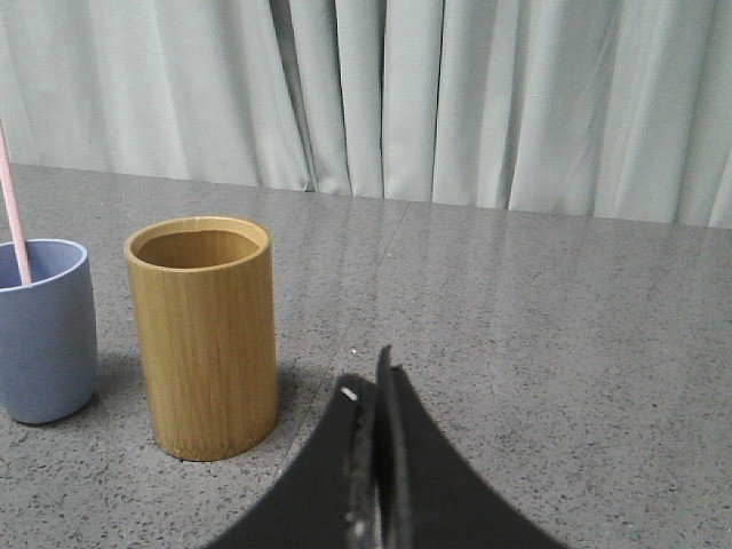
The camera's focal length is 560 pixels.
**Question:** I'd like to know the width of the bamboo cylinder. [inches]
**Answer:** 3.1

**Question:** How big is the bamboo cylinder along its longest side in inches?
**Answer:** 6.0

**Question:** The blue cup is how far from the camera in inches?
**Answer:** 13.4

